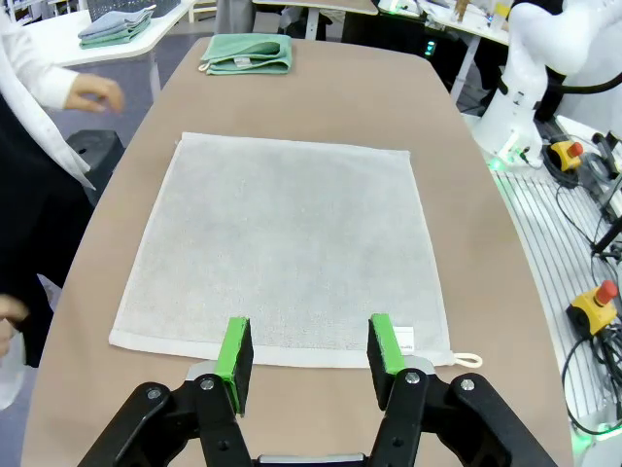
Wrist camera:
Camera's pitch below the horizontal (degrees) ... 51 deg
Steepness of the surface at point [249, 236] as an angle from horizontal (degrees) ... 0 deg
